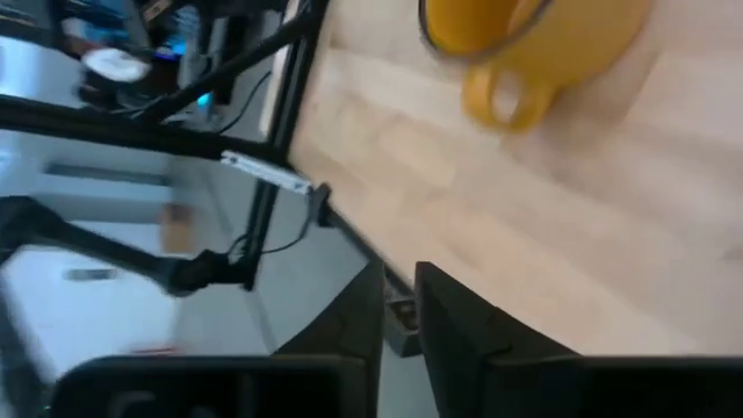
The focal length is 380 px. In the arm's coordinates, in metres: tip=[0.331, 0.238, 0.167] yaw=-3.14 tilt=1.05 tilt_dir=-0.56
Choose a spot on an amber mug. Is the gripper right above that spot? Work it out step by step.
Amber mug: pixel (546, 34)
Where the gripper would land: (653, 267)
Error right in the picture ≈ -0.016 m
Error up in the picture ≈ 0.124 m
Picture right, in the arm's axes = (cos(yaw), sin(yaw)) = (cos(-3.14), sin(-3.14)) = (-1.000, -0.002)
Picture up, in the arm's axes = (-sin(yaw), cos(yaw)) = (0.002, -1.000)
Move = error right × picture right + error up × picture up = -0.016 × (-1.000, -0.002) + 0.124 × (0.002, -1.000) = (0.016, -0.124) m
Target = tip + move = (0.331, 0.238) + (0.016, -0.124) = (0.347, 0.114) m
Distance to move = √(0.016² + (-0.124)²) = 0.125 m
Lined up (within 0.02 m)? 0.125 ≥ 0.02, so no
